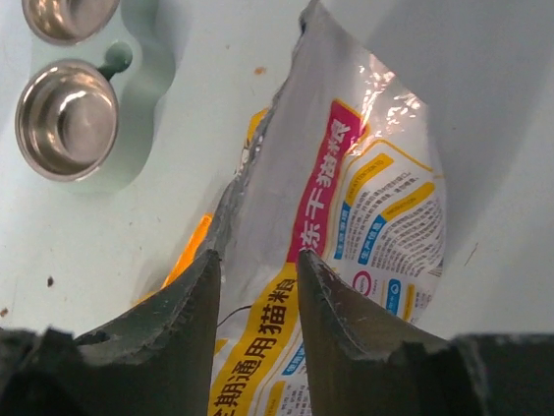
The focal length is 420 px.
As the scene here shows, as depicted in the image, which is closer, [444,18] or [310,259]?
[310,259]

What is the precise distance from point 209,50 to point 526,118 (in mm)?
336

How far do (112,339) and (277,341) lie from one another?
0.17 metres

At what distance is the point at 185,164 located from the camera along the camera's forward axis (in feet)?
1.59

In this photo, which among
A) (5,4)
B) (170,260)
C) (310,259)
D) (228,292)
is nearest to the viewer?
(310,259)

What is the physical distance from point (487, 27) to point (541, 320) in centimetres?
28.5

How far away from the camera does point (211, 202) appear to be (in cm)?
47.7

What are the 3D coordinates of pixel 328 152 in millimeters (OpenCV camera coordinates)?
(26, -28, 213)

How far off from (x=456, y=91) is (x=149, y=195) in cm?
34.9

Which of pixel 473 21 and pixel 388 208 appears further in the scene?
pixel 473 21

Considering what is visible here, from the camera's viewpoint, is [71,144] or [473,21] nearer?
[473,21]

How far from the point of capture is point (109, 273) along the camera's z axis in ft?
1.65

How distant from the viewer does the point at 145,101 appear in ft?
1.57

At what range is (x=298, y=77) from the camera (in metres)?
0.18

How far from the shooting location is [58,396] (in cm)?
3.9

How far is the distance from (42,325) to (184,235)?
228 millimetres

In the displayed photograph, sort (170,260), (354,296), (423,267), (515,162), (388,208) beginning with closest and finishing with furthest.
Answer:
1. (354,296)
2. (388,208)
3. (423,267)
4. (515,162)
5. (170,260)

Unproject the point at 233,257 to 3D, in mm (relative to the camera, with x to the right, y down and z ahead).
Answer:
(-19, 21, 182)

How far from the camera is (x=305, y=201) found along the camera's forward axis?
0.690 feet

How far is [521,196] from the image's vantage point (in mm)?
409

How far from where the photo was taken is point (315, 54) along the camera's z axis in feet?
0.60

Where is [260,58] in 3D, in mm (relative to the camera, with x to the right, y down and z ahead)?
(-18, -165, 465)

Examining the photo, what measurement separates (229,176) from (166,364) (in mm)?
411
